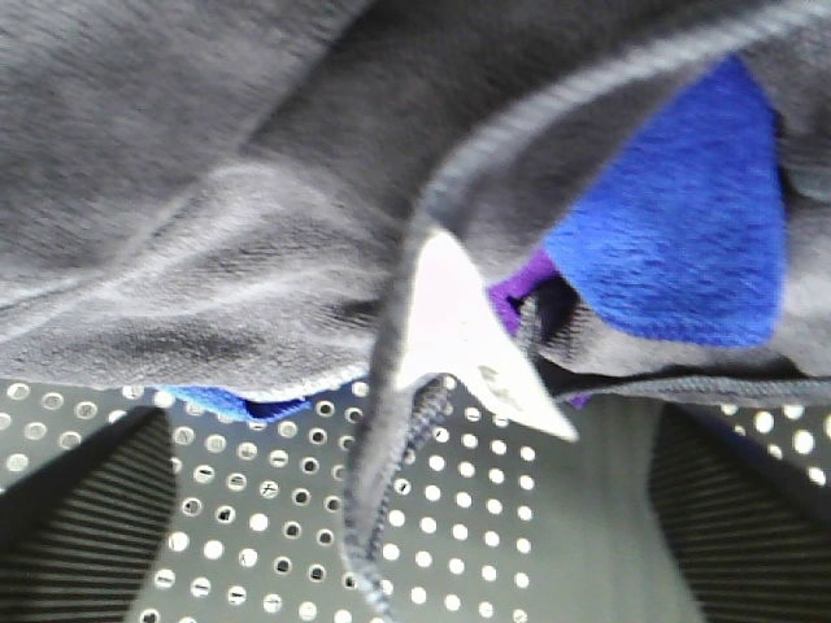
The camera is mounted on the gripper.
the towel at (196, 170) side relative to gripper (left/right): left
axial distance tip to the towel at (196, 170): 1 cm
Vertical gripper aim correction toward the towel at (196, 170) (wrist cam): up
